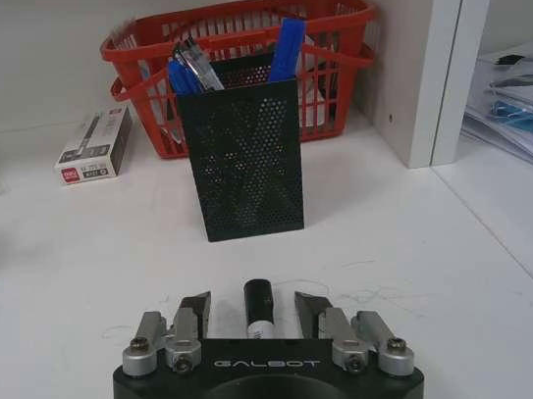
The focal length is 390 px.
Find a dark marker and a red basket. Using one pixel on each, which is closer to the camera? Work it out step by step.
Dark marker: pixel (259, 308), depth ≈ 19.9 cm
Red basket: pixel (338, 37), depth ≈ 30.9 cm
Depths: 19.9 < 30.9
Closer: dark marker
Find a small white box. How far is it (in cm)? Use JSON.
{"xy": [94, 143], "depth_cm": 38.2}
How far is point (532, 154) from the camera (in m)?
0.294
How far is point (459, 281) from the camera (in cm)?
21.5
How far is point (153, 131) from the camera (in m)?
0.356
